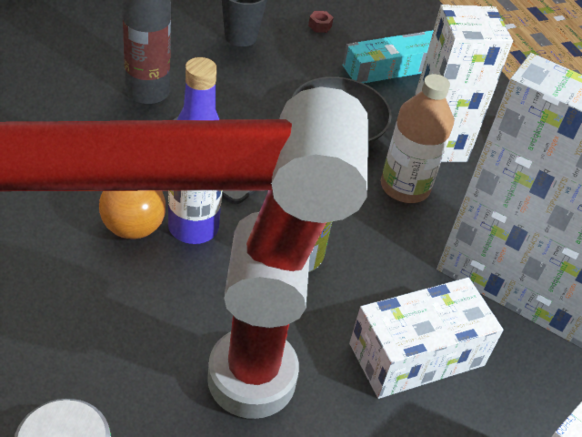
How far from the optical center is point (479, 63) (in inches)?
39.19

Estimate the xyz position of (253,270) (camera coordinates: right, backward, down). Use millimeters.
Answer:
(-31, -677, 42)

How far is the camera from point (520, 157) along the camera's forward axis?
2.701ft

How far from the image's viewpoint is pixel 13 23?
3.961ft

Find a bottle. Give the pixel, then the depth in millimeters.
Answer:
(418,142), 980 millimeters

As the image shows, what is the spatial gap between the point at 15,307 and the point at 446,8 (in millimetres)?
602

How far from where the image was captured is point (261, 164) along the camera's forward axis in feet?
1.960

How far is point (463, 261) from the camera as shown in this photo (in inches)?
37.45

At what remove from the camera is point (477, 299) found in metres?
0.871

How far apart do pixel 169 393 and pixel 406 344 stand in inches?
9.43

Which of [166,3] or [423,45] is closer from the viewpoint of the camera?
[166,3]

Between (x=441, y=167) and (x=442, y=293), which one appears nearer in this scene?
(x=442, y=293)

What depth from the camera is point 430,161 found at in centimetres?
100.3

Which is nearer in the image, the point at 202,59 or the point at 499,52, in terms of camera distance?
the point at 202,59

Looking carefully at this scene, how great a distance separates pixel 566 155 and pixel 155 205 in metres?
0.435

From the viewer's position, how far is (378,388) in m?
0.848

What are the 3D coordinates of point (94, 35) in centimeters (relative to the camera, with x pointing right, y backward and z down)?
(-28.5, -121.1, -26.5)

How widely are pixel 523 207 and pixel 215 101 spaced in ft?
1.536
